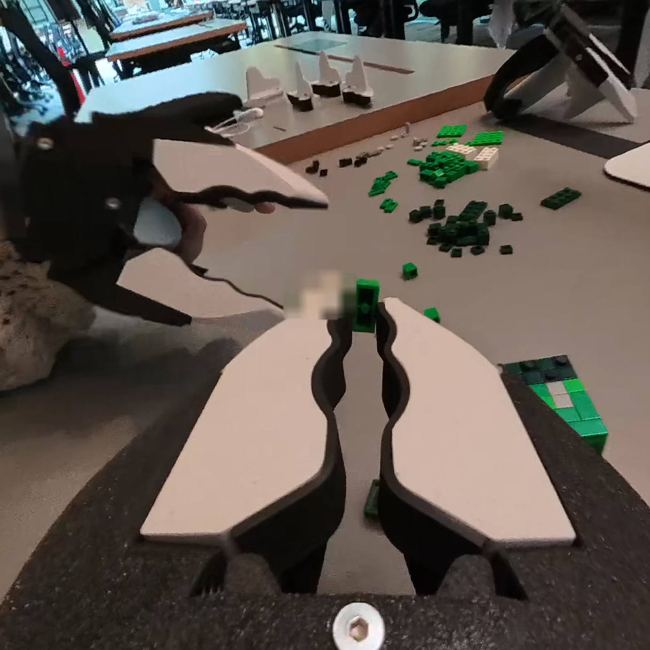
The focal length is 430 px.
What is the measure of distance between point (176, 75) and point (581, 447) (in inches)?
57.59

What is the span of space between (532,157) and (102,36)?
414.9 cm

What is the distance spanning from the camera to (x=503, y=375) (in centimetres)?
9.1

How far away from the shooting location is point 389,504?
71 millimetres

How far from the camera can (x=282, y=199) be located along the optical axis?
236mm

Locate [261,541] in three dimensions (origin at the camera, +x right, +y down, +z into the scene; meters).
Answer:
(-0.009, 0.032, 0.065)

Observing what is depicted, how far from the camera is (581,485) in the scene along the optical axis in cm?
6.7

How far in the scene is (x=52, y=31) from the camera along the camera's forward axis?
4.121 meters

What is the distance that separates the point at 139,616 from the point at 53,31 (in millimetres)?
5384

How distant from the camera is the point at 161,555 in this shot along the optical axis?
6.2cm

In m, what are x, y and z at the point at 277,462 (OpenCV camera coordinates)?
(-0.008, 0.024, 0.075)

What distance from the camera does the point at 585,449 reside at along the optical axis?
0.238 ft

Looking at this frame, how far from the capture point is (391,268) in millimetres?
334

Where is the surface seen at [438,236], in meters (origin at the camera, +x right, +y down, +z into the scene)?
(0.095, -0.072, 0.345)

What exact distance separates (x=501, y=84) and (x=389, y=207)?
0.820 ft

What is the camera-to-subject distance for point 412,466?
7.2 cm
